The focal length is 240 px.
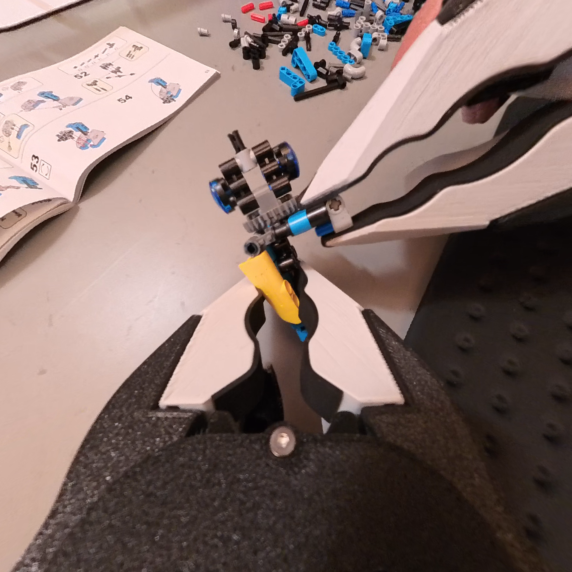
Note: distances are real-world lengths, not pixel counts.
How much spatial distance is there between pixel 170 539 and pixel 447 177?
12.7 centimetres

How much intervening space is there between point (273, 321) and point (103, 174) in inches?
7.23

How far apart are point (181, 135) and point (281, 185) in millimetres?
168

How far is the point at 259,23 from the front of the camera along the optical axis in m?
0.26

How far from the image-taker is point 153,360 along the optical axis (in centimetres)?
7.4

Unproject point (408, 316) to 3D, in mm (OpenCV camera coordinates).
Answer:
(85, 21, 166)

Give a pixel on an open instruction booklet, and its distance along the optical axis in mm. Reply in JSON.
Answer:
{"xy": [93, 93], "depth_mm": 213}

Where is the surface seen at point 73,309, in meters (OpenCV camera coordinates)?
(-0.141, 0.015, 0.159)

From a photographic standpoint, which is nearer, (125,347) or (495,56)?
(495,56)

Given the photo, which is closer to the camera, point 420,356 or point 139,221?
point 420,356

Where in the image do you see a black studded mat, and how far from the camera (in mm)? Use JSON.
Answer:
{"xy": [495, 340], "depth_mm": 138}

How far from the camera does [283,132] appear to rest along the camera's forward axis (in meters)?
0.21

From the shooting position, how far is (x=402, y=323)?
16.4 centimetres

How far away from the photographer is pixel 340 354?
7.7 cm

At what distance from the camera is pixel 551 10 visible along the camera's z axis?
6.1 cm

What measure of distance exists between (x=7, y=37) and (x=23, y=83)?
0.10 metres

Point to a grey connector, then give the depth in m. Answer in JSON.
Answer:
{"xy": [339, 213], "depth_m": 0.099}

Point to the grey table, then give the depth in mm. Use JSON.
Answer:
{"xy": [124, 278], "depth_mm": 167}

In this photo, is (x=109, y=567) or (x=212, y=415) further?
(x=212, y=415)

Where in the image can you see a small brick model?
(256, 182)

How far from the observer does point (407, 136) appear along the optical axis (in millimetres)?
79

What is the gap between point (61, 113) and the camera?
0.647ft
